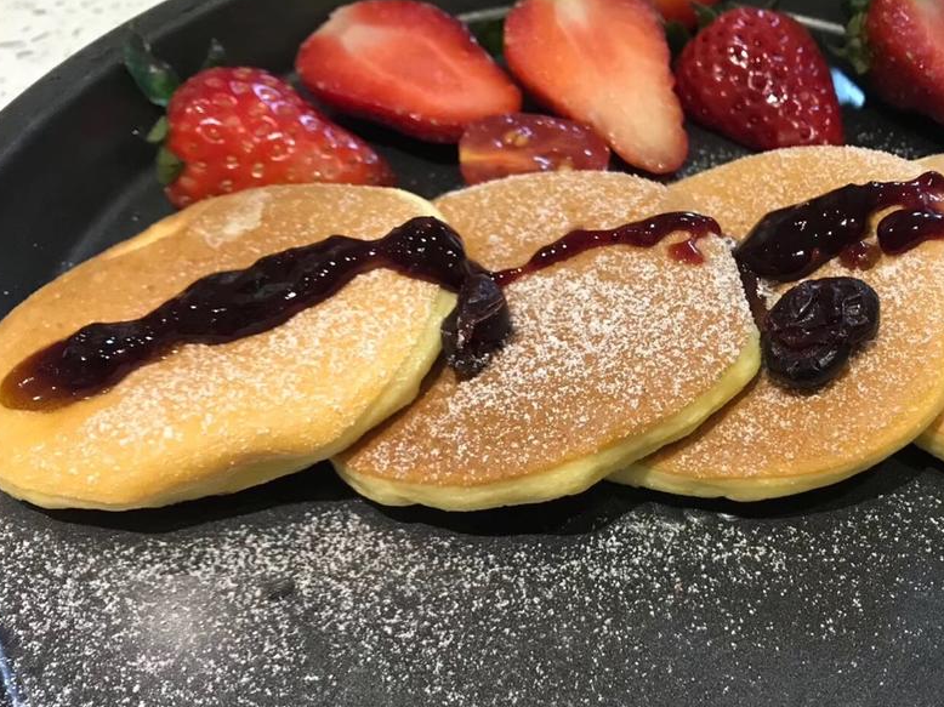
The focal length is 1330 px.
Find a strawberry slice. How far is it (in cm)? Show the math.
Pixel: (404, 69)
Edge pixels: (302, 44), (519, 98)
Apparent span = sqrt((519 - 302)**2 + (98 - 44)**2) = 224 px
Physical span ~ 4.5 cm
Distance from the camera = focal length * physical span / apparent span = 1330 * 4.5 / 224 = 26.7 cm
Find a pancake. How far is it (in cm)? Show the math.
Pixel: (568, 353)
Edge pixels: (384, 502), (721, 239)
Apparent span = sqrt((721 - 384)**2 + (502 - 239)**2) = 427 px
Physical span ~ 6.8 cm
Distance from the camera = focal length * physical span / apparent span = 1330 * 6.8 / 427 = 21.2 cm
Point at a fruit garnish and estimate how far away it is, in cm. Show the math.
Pixel: (243, 132)
Edge pixels: (130, 73), (392, 177)
Apparent span = sqrt((392 - 130)**2 + (177 - 73)**2) = 282 px
Physical span ~ 5.3 cm
Distance from the camera = focal length * physical span / apparent span = 1330 * 5.3 / 282 = 25.0 cm
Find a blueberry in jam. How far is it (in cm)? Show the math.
Pixel: (818, 330)
Edge pixels: (769, 374), (868, 285)
Apparent span = sqrt((868 - 769)**2 + (374 - 285)**2) = 133 px
Physical span ~ 2.1 cm
Distance from the camera = focal length * physical span / apparent span = 1330 * 2.1 / 133 = 21.0 cm
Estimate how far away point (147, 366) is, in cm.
20.9
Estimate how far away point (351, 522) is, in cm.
21.7
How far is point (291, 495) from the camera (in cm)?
21.9
